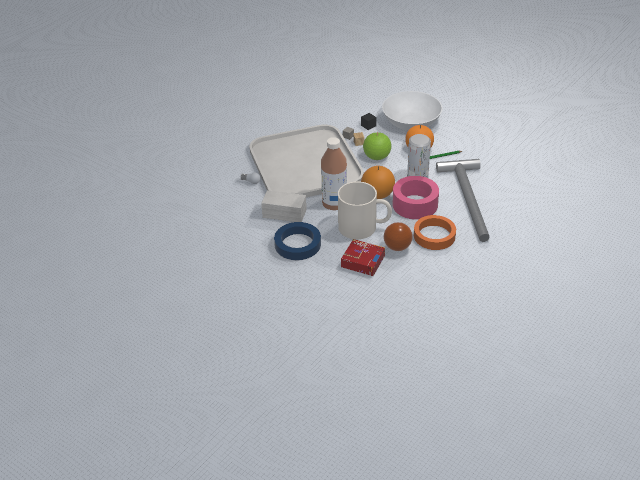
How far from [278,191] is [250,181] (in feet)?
0.259

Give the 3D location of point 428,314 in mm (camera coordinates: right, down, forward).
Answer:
(233, 160, 1886)

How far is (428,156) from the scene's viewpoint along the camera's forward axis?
2.159 m

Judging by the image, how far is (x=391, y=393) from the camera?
1.728 metres

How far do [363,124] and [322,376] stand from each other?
89.1 cm

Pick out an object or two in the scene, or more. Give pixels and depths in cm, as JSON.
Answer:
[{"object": "tray", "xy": [299, 159], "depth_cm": 231.7}]

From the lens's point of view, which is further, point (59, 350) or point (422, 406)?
point (59, 350)

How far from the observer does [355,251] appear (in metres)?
2.003

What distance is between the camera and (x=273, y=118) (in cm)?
247.2

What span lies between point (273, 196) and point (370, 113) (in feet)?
1.498

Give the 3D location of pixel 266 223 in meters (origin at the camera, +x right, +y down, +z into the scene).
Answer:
(-0.129, -0.040, 2.128)

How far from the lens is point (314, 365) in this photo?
178.7 cm

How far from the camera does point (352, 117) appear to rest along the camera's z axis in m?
2.465

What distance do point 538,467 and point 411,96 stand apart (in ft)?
3.946

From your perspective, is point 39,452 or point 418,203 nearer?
point 39,452

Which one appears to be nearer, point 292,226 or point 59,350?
point 59,350

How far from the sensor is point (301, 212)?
2109mm

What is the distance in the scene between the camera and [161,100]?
8.394 ft
